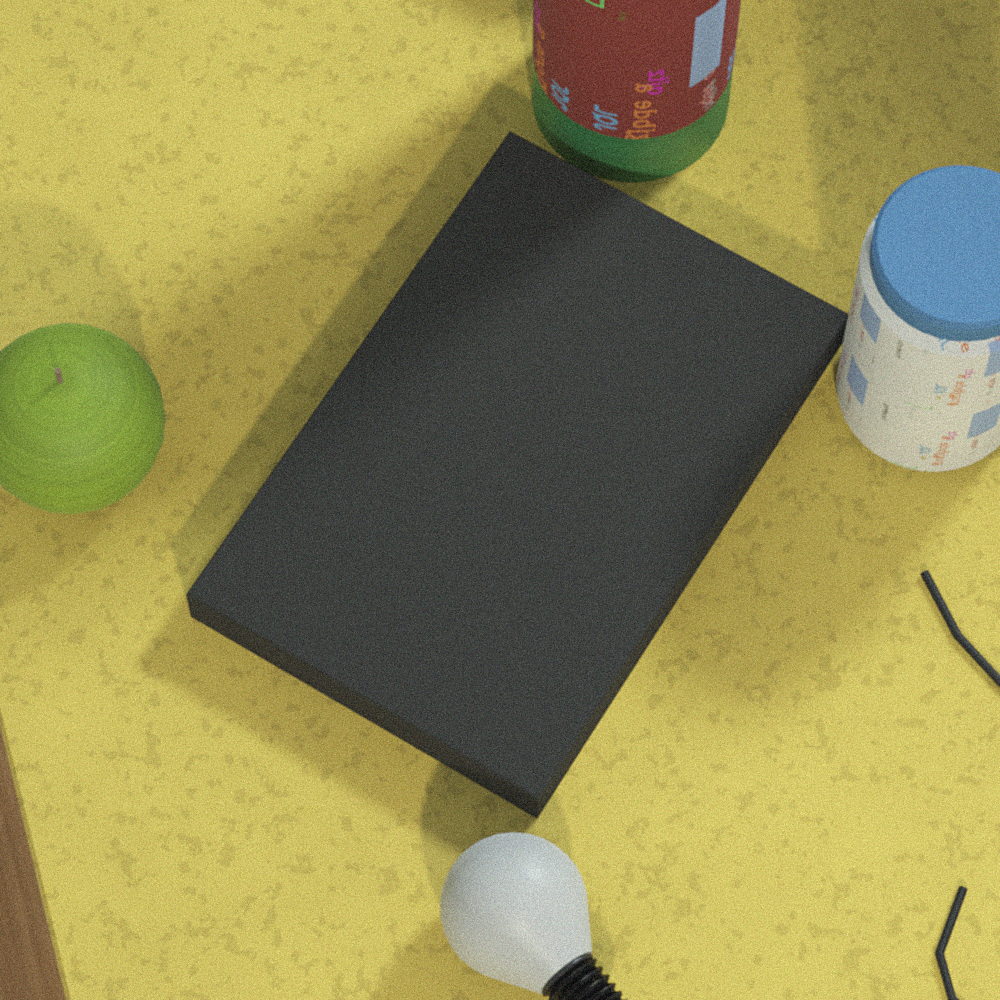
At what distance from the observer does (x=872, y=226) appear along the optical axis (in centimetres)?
151.9

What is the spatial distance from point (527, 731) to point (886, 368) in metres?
0.207

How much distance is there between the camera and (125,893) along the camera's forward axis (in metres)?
1.532

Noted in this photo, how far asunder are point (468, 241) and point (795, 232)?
5.77 inches

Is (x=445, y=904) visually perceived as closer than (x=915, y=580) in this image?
Yes

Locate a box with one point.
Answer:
(519, 472)

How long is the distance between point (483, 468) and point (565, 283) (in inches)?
3.67

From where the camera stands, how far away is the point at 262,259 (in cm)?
164.7

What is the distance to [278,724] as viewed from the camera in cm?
156.1

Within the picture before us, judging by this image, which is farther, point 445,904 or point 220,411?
point 220,411

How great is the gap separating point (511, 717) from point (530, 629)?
39mm

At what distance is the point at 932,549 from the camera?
159.3 cm

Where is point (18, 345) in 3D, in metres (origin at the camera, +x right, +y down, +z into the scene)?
(-0.199, -0.064, 1.560)

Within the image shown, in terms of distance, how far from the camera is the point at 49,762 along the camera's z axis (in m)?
1.555

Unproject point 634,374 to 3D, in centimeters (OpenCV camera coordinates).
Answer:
(5.7, -5.3, 159.5)

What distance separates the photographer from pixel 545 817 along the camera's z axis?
1.545 meters

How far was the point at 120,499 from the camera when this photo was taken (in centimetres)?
157.6
